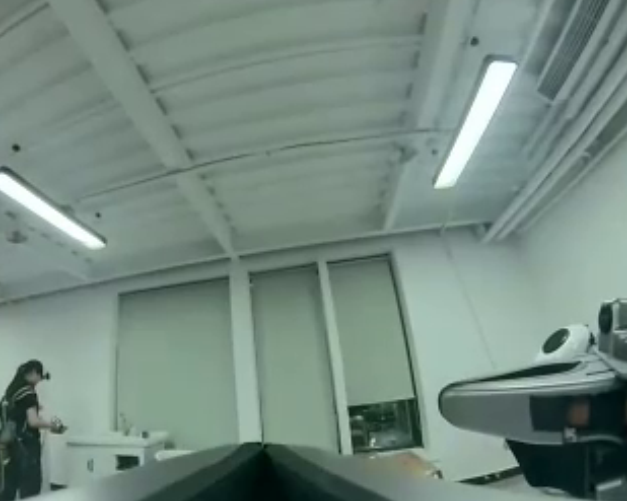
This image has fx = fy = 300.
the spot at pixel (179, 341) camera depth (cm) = 337.9
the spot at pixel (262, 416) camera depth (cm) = 302.4
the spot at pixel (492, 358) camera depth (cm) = 321.2
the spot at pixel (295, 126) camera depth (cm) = 227.2
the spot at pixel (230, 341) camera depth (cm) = 337.7
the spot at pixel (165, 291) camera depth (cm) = 367.0
